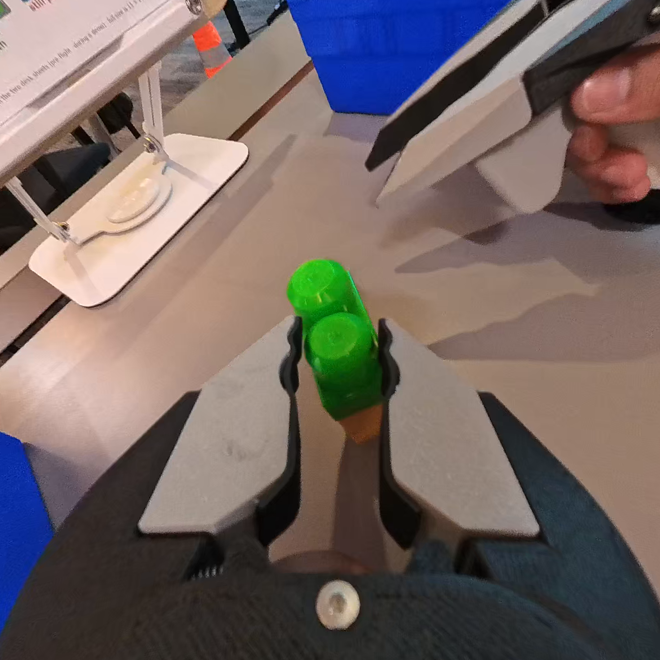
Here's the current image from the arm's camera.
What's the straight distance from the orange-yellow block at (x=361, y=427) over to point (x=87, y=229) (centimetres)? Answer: Roughly 38.3 cm in a straight line.
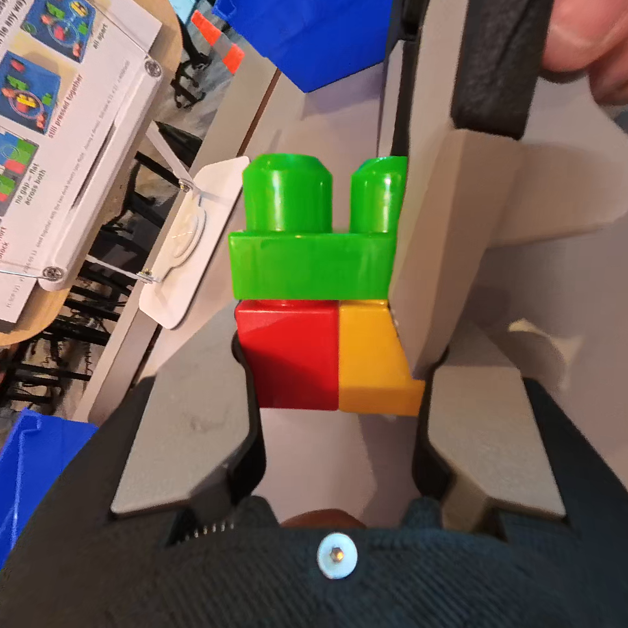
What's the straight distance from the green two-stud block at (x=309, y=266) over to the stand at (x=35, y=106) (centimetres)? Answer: Roughly 31.4 cm in a straight line.
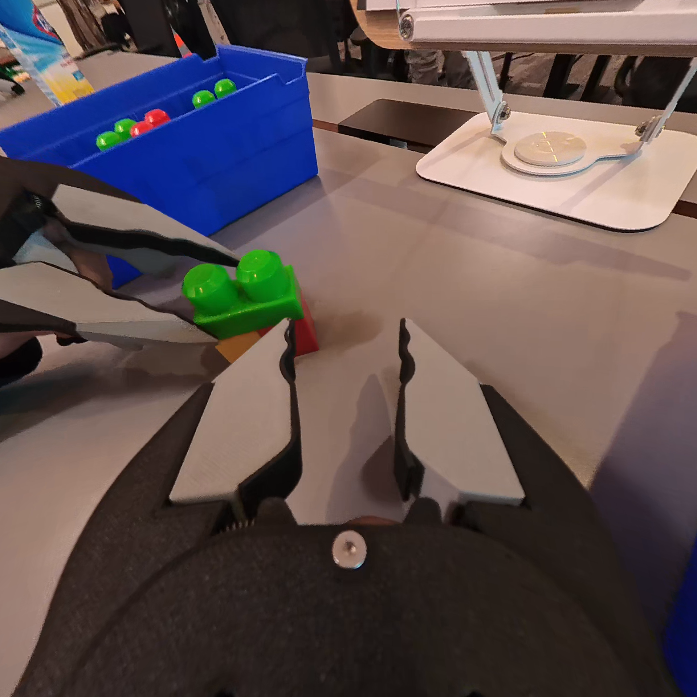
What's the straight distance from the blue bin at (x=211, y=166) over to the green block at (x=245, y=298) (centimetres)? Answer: Roughly 19.0 cm in a straight line.
